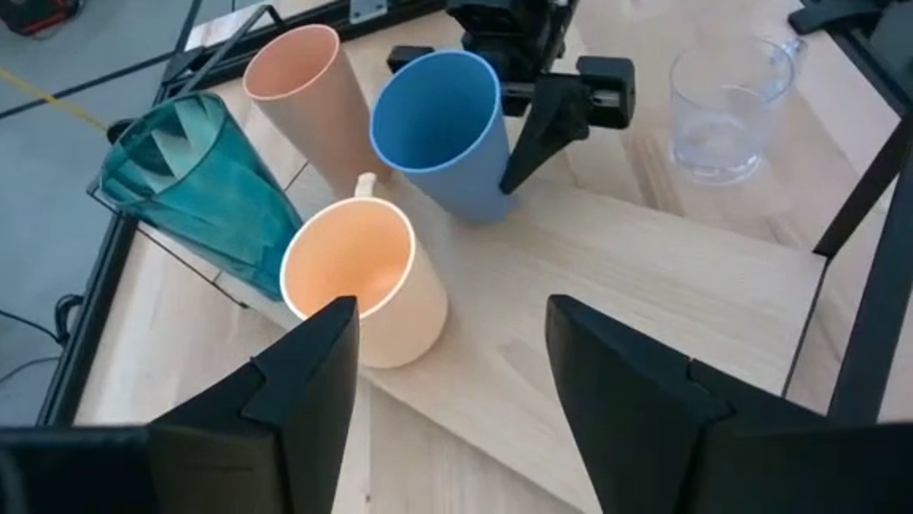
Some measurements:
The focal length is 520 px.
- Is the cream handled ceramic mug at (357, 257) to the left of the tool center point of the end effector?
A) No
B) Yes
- B
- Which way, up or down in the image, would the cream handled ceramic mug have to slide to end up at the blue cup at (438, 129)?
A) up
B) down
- A
